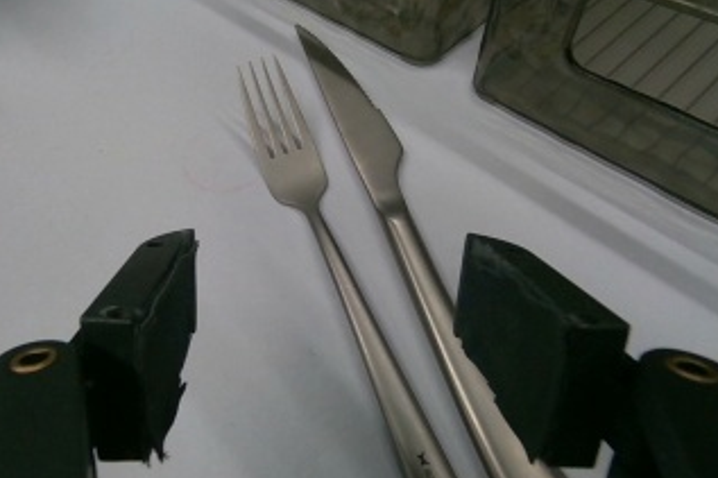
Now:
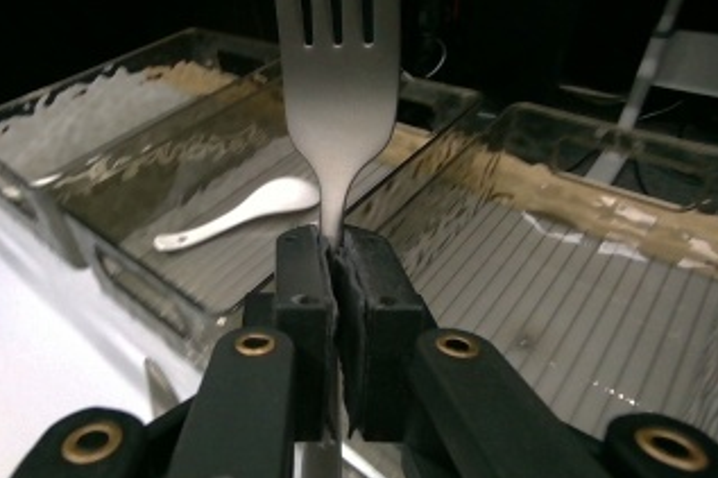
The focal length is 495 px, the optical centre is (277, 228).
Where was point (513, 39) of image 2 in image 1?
out of view
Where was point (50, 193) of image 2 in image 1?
out of view
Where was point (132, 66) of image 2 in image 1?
out of view
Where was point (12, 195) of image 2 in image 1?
out of view
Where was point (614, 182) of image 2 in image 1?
out of view
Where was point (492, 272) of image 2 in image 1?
out of view
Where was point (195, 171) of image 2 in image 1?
out of view
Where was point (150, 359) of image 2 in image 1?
[301, 30]
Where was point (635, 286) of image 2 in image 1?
out of view
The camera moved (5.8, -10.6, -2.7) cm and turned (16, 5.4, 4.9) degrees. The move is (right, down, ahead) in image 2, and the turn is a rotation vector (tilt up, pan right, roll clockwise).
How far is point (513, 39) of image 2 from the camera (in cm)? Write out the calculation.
In image 1: out of view, so can't triangulate
Estimated depth ≈ 128.8 cm
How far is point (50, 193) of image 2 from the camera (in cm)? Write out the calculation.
In image 1: out of view, so can't triangulate
Estimated depth ≈ 32.5 cm
